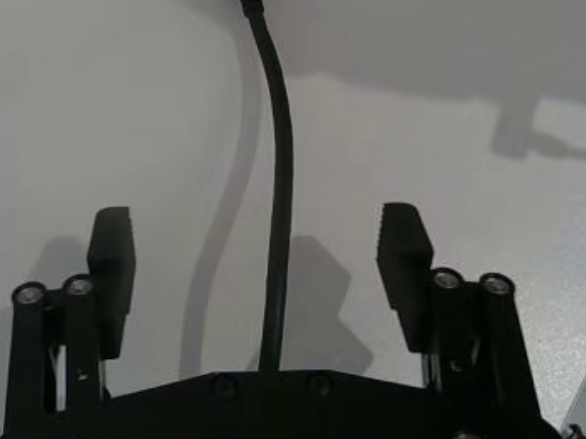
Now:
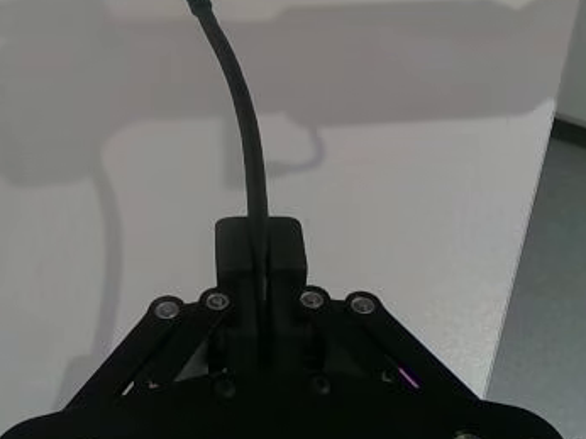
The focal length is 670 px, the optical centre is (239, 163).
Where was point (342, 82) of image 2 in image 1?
[430, 42]
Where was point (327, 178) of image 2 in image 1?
[385, 168]
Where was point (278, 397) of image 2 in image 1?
on the gripper
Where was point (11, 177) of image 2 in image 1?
out of view
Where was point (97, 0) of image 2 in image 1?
out of view
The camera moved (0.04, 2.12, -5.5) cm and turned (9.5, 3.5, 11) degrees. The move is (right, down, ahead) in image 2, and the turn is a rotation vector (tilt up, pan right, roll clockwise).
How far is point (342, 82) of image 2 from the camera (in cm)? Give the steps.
Match in image 1: (430, 42)
Lens distortion: small
Without the rotation = (430, 42) rotated by (-9.5, -3.5, -11) degrees = (368, 126)
Parallax in y = 126 - 82 = 44 px
Pixels from centre = 126 - 163 = -37 px
Depth = (focal length * move down - pixels from centre * move ahead) / parallax = (670 * 2.12 - (-37) * (-5.5)) / 44 = (1420.4 - 203.5) / 44 = 1216.9 / 44 = 27.7 cm
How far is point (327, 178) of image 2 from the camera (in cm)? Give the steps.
Match in image 1: (385, 168)
Lens distortion: small
Without the rotation = (385, 168) rotated by (-9.5, -3.5, -11) degrees = (353, 255)
Parallax in y = 255 - 178 = 77 px
Pixels from centre = 255 - 163 = 92 px
Depth = (focal length * move down - pixels from centre * move ahead) / parallax = (670 * 2.12 - 92 * (-5.5)) / 77 = (1420.4 - (-506)) / 77 = 1926.4 / 77 = 25.0 cm
